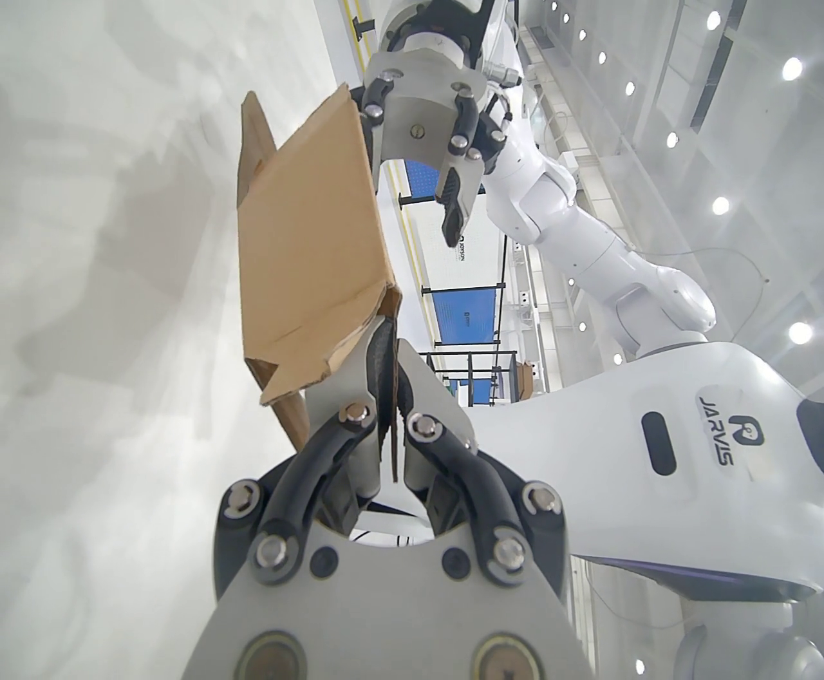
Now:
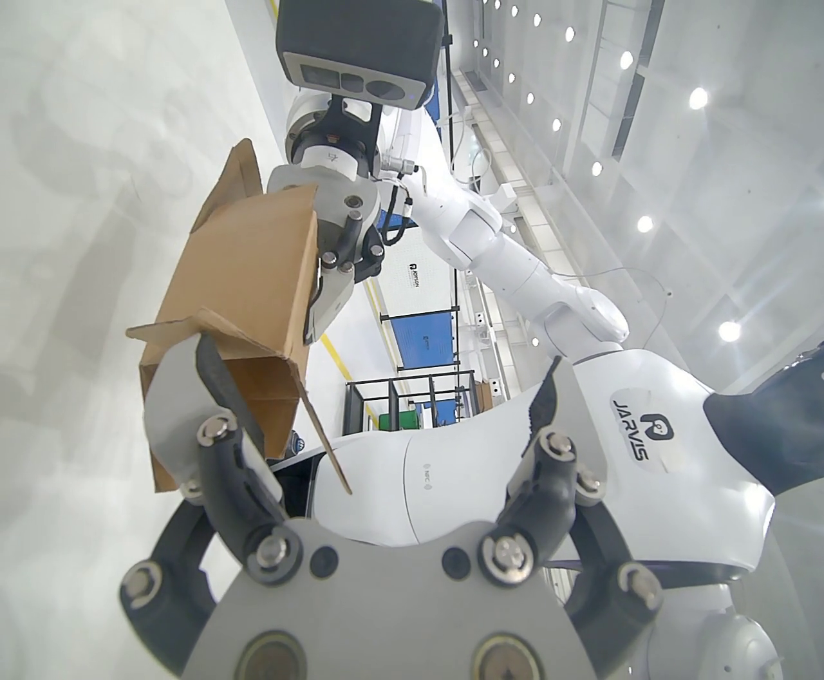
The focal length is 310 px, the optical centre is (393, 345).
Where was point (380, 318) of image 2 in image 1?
[421, 291]
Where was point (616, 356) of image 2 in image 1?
[700, 348]
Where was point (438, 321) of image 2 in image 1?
[481, 297]
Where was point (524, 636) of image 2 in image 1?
on the gripper
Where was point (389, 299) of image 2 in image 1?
[433, 271]
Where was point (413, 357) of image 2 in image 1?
[452, 332]
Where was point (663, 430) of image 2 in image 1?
[753, 434]
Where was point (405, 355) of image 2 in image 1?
[443, 330]
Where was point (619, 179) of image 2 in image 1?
[696, 154]
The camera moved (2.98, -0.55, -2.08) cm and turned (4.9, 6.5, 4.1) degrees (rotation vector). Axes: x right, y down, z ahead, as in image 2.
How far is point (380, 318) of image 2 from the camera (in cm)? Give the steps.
In image 1: (421, 291)
Lens distortion: small
Corrected for the turn = (421, 291) rotated by (-4.9, -6.5, -4.1) degrees = (383, 318)
Disparity in x = 383 - 380 = 3 px, too small to triangulate
Depth ≈ 407.8 cm
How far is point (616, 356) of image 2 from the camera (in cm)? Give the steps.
In image 1: (700, 348)
Lens distortion: too large to triangulate
Depth ≈ 42.6 cm
